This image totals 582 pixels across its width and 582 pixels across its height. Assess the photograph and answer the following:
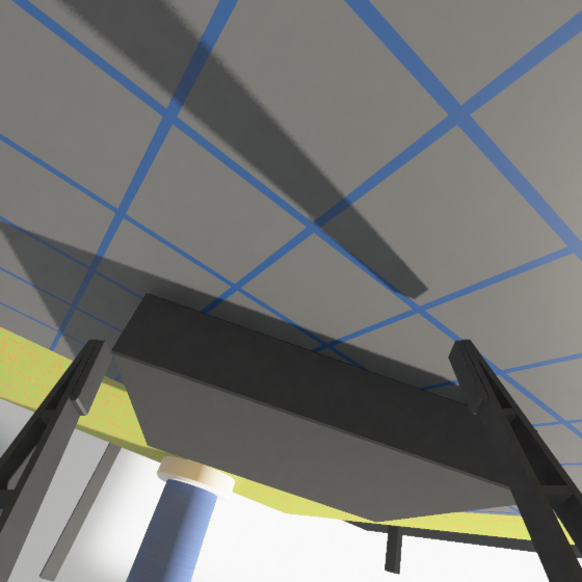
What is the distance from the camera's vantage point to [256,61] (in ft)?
0.24

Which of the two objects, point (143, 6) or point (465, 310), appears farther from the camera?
point (465, 310)

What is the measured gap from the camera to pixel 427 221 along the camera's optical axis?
9.1 cm

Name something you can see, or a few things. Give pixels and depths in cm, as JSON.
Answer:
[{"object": "box", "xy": [301, 419], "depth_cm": 13.9}]

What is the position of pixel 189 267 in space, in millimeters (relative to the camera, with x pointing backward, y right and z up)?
(-131, -35, 8)

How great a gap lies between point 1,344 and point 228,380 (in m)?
0.21

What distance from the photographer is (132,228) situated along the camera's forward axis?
4.80 inches

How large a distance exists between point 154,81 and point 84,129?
2.7 cm

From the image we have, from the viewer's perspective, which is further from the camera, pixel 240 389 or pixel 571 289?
pixel 240 389

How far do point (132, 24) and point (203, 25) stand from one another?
15 mm

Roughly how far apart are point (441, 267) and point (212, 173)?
0.06 meters

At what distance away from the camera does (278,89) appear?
0.07 m

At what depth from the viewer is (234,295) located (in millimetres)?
138

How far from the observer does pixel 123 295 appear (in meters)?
0.16

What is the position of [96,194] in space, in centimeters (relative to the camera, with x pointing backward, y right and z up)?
(-11.4, -5.8, 2.9)

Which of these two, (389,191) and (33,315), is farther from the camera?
(33,315)

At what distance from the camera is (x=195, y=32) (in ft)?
0.23

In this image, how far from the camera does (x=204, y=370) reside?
0.14 meters
